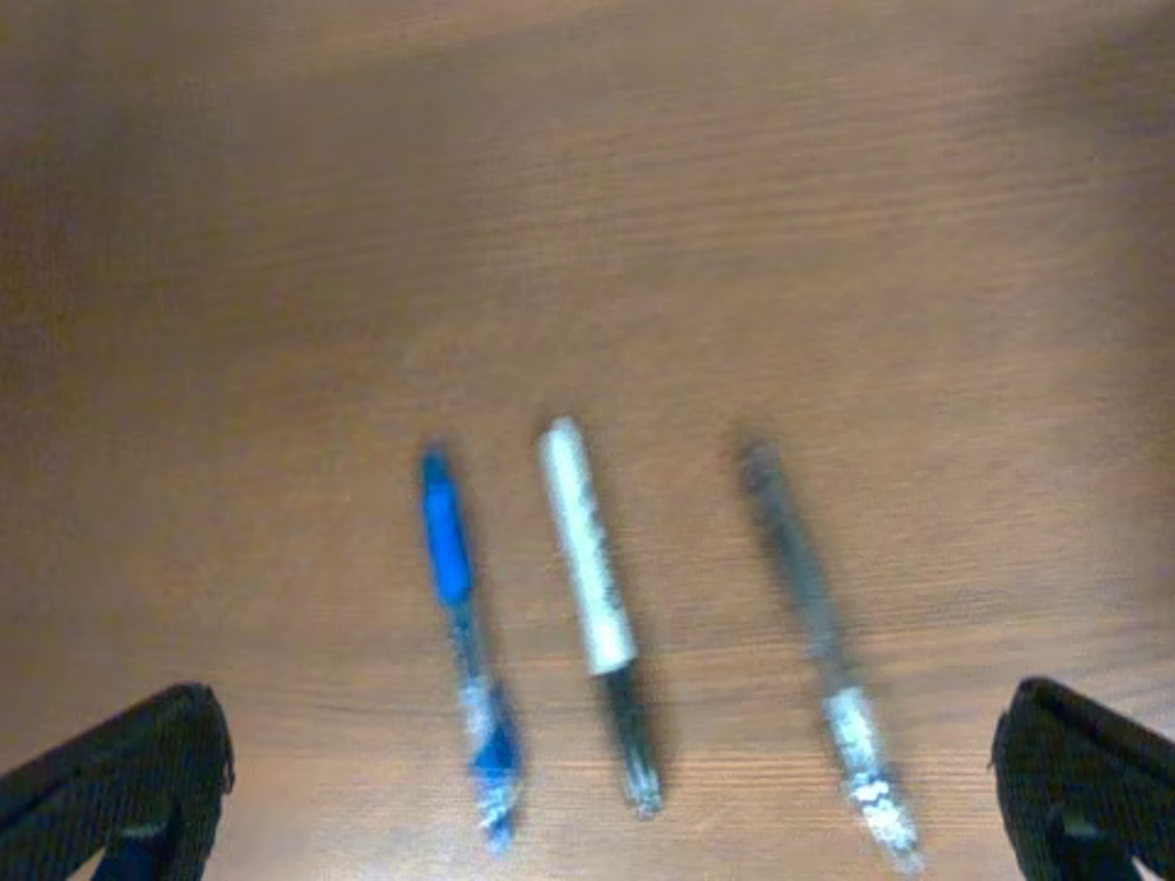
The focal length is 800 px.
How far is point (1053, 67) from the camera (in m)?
0.264
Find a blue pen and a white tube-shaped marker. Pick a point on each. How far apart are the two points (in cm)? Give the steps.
Blue pen: pixel (490, 730), depth: about 28.2 cm
White tube-shaped marker: pixel (583, 537), depth: about 27.7 cm
Difference across the image: about 7.7 cm
Depth difference = 28.2 - 27.7 = 0.5 cm
Straight-line distance = sqrt(difference across the image^2 + depth difference^2) = sqrt(7.7^2 + 0.5^2) = 7.7 cm
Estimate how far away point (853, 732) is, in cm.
25.5
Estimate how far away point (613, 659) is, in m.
0.269
